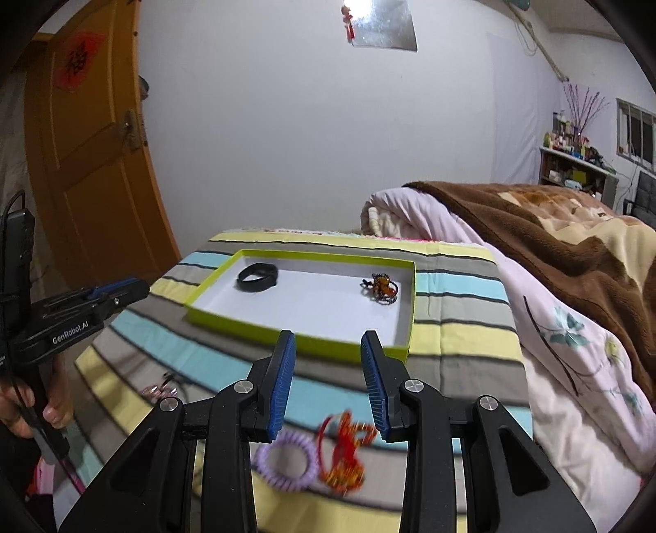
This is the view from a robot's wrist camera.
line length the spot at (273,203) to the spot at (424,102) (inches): 42.0
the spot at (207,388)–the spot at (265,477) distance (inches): 4.6
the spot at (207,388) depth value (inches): 8.8
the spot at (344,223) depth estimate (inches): 57.4
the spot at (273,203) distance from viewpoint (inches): 52.2
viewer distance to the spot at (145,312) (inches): 13.1
